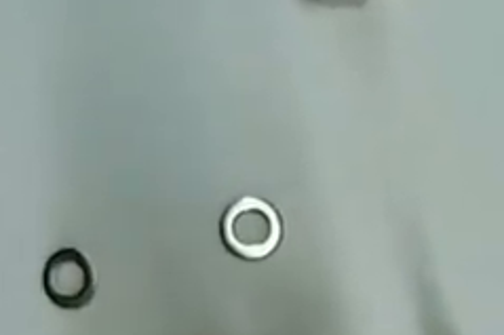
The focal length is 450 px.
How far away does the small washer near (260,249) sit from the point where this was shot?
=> It's roughly 5.3 inches from the lens.
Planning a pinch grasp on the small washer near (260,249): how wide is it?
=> Roughly 0.7 inches.
